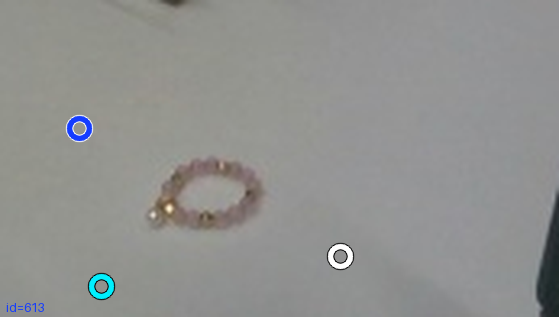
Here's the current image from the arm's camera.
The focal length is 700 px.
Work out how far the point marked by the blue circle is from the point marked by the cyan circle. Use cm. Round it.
~7 cm
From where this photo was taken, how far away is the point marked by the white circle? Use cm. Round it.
~19 cm
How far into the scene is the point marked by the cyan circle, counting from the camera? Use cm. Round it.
~18 cm
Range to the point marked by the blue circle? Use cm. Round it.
~22 cm
